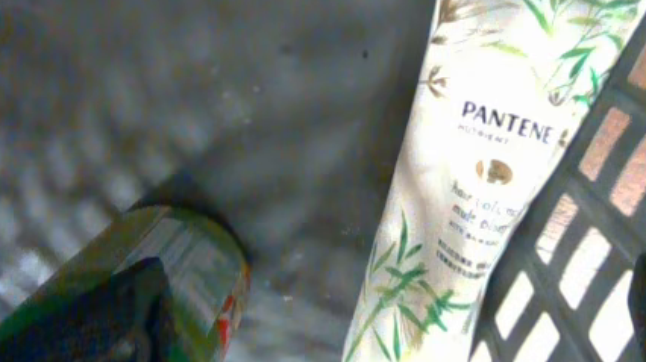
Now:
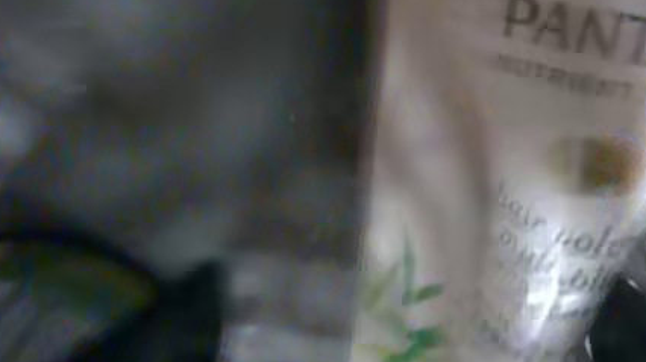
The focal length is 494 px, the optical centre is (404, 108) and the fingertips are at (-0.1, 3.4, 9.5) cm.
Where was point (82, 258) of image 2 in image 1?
[211, 222]
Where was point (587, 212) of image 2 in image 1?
[489, 192]
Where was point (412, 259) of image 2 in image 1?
[406, 234]
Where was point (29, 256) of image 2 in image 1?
[184, 213]
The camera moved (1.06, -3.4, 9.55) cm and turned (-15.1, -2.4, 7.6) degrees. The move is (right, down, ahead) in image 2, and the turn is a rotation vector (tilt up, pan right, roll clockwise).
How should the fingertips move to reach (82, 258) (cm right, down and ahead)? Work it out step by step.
In image 1: (211, 222)
Lens distortion: small
With the camera's turn undone = (211, 222) rotated by (15.1, 2.4, -7.6) degrees = (248, 111)
Parallax in x = 248 − 82 = 166 px
Pixels from centre = 248 − 404 = -156 px
Depth = (focal length × move right − pixels from centre × move ahead) / parallax = (494 × 1.06 − (-156) × 9.55) / 166 = (523.64 − (-1489.8)) / 166 = 2013.44 / 166 = 12.1 cm
Right of the camera = (x − centre x) × depth / focal length = (82 − 404) × 12.1 / 494 = -7.9 cm
Down from the camera = (y − centre y) × depth / focal length = (258 − 108) × 12.1 / 494 = 3.7 cm
Offset = (right, down, depth) − fingertips = (-7.9, 3.7, 12.1) − (-0.1, 3.4, 9.5) = (-7.8, 0.3, 2.6) cm
Between the fingers? no
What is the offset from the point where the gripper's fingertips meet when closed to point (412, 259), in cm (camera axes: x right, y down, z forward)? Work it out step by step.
In image 1: (406, 234)
Lens distortion: small
With the camera's turn undone = (406, 234) rotated by (15.1, 2.4, -7.6) degrees = (434, 99)
Parallax in y = 99 − 259 = -160 px
Pixels from centre = 99 − 108 = -9 px
Depth = (focal length × move down − pixels from centre × move ahead) / parallax = (494 × (-3.4) − (-9) × 9.55) / (-160) = (-1679.6 − (-85.95)) / (-160) = -1593.65 / (-160) = 10.0 cm
Right of the camera = (x − centre x) × depth / focal length = (412 − 404) × 10.0 / 494 = 0.2 cm
Down from the camera = (y − centre y) × depth / focal length = (259 − 108) × 10.0 / 494 = 3.1 cm
Offset = (right, down, depth) − fingertips = (0.2, 3.1, 10.0) − (-0.1, 3.4, 9.5) = (0.3, -0.3, 0.5) cm
Between the fingers? maybe
